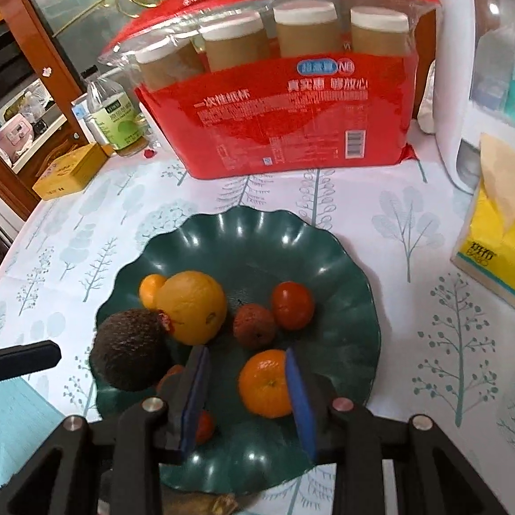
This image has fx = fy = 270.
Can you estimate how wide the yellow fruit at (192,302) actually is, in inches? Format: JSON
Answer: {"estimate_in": 1.9}
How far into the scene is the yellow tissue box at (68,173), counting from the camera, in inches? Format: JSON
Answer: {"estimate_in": 15.8}
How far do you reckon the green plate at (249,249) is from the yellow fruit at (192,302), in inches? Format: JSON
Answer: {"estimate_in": 3.4}
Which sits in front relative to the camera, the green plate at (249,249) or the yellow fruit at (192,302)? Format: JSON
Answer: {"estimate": "yellow fruit"}
